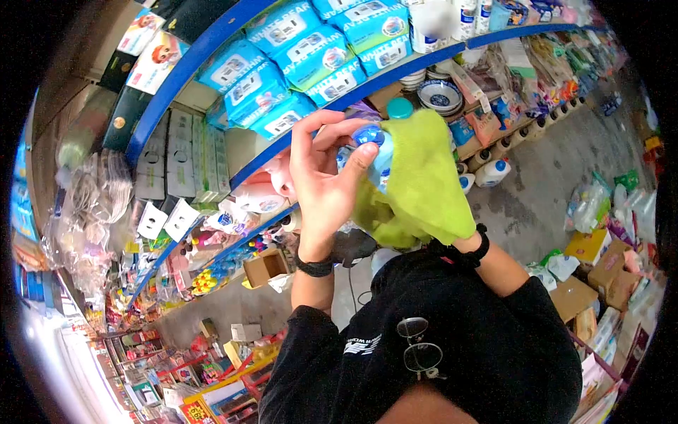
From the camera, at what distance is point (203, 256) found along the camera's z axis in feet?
3.675

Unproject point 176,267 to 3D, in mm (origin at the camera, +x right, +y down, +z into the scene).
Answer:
(-1031, 289, 1032)

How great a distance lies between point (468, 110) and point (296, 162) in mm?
878

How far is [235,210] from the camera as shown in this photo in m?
0.926

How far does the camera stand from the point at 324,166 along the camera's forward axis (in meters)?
0.226

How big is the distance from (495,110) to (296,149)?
139.1 centimetres

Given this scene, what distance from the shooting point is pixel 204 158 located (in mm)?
567

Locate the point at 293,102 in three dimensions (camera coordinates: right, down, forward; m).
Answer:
(-0.128, -0.305, 0.490)

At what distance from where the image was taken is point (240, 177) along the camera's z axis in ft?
2.034

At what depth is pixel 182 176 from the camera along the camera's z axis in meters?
0.458

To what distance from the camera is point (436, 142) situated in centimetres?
20.4

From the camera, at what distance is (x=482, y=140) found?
102.9 cm

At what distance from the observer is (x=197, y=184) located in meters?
0.513

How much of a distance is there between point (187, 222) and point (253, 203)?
435 mm

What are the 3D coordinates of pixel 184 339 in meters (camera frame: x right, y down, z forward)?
(-2.344, 1.757, 2.202)
